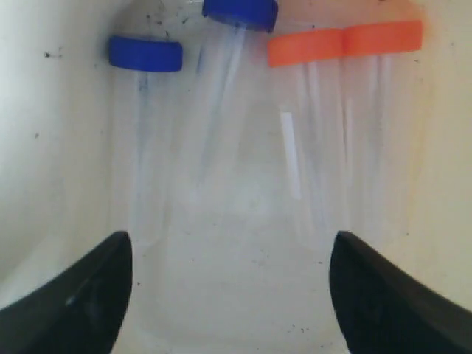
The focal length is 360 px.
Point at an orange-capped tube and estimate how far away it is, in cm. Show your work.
Position in the image: (380, 62)
Opposite edges: (375, 245), (384, 23)
Size in pixels = √((384 − 375)² + (245 − 23)²) = 222 px
Actual size ≈ 12.1 cm
Depth = focal length × actual size / size in pixels = 360 × 12.1 / 222 = 19.6 cm
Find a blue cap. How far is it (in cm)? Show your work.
Position in the image: (150, 54)
Opposite edges: (109, 52), (182, 56)
Size in pixels = √((182 − 109)² + (56 − 52)²) = 73 px
Actual size ≈ 3.4 cm
Depth = focal length × actual size / size in pixels = 360 × 3.4 / 73 = 16.8 cm
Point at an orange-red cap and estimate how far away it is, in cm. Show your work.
Position in the image: (320, 44)
Opposite edges: (268, 53), (342, 41)
Size in pixels = √((342 − 268)² + (53 − 41)²) = 75 px
Actual size ≈ 3.5 cm
Depth = focal length × actual size / size in pixels = 360 × 3.5 / 75 = 16.8 cm
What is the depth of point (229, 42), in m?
0.191
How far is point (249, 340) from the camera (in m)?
0.232
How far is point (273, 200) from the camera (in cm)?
21.0
